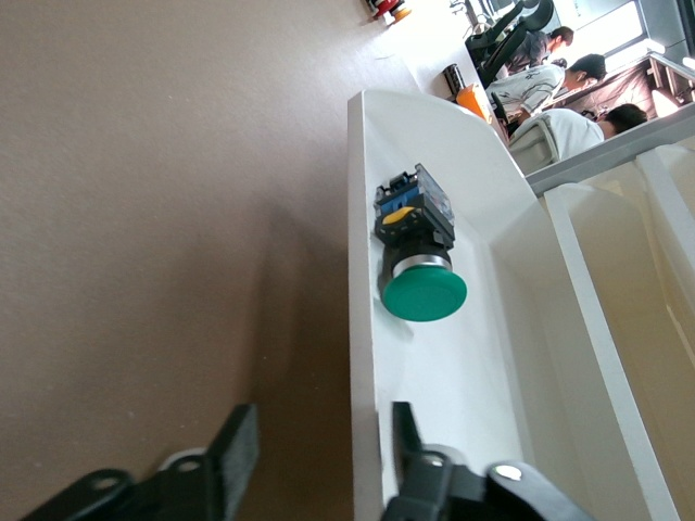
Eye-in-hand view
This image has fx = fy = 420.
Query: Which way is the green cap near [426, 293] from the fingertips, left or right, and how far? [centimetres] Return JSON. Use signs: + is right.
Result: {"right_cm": 4.5}
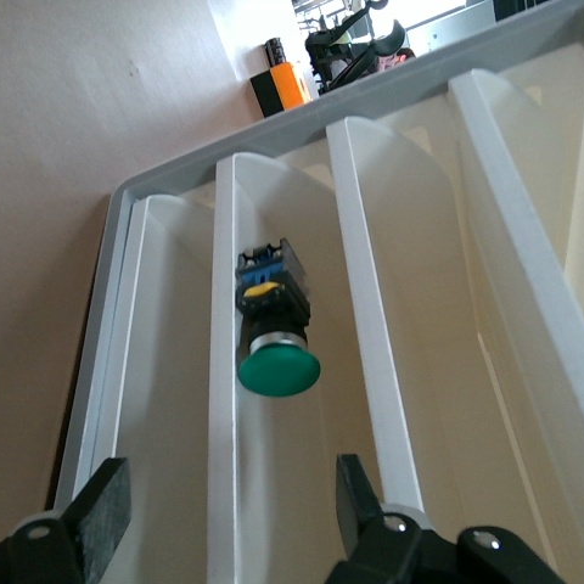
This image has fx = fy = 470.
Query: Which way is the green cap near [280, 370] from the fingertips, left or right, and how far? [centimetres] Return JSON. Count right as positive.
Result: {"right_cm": 1.8}
